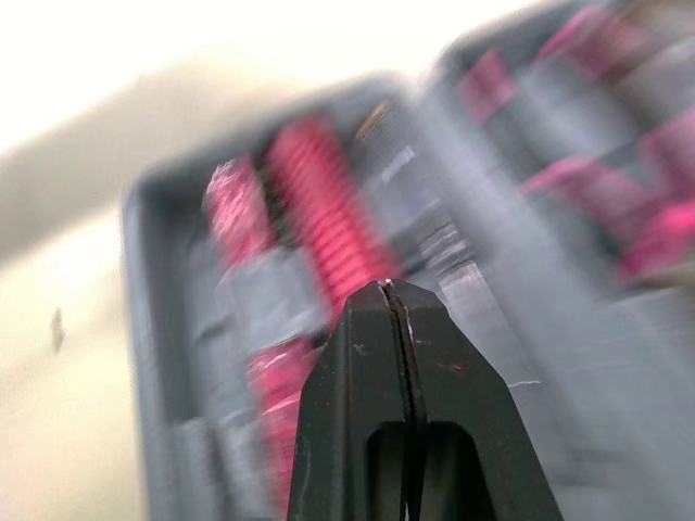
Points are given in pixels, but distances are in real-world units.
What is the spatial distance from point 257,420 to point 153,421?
0.03 metres

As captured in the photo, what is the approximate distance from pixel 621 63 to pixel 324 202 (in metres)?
0.11

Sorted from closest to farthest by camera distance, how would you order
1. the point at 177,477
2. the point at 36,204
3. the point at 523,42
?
the point at 177,477 < the point at 523,42 < the point at 36,204

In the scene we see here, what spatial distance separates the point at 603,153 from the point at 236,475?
0.479ft

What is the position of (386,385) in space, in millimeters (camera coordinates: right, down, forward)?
(5, 18, 62)

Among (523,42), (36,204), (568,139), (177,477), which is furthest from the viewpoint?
(36,204)

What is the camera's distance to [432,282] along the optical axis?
0.13 metres

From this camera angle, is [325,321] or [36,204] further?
[36,204]

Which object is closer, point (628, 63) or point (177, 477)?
point (177, 477)

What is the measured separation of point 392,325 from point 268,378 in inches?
2.40

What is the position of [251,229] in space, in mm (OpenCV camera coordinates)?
(-34, -12, 145)

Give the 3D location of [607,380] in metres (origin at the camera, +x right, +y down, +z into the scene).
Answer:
(0.063, 0.028, 0.103)

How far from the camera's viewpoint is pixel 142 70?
23.0cm

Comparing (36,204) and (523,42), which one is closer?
(523,42)

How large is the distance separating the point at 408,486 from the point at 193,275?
0.379ft

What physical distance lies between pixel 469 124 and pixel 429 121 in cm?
1.4

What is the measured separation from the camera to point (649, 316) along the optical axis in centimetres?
10.7

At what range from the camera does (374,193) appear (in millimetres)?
147

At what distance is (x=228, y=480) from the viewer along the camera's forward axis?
11.6cm

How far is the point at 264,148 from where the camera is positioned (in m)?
0.16

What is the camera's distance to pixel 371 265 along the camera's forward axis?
0.419 feet

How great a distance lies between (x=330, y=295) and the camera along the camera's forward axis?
128 millimetres

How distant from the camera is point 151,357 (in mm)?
131
